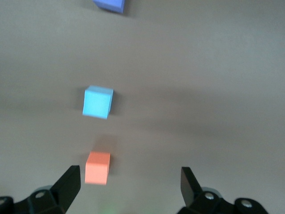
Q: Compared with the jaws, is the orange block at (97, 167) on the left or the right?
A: Left.
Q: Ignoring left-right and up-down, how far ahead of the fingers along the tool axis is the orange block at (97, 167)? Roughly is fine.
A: 12 in.
